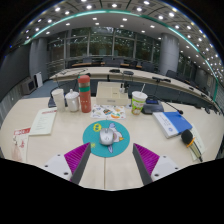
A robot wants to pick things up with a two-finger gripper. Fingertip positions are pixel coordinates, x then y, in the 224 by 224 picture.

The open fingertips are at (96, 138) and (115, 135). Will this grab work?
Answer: Yes

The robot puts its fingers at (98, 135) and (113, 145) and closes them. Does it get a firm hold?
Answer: Yes

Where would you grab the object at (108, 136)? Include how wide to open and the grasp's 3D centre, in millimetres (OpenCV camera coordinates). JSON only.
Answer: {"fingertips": [[97, 138], [115, 138]], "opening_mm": 83, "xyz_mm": [-26, 119, 381]}

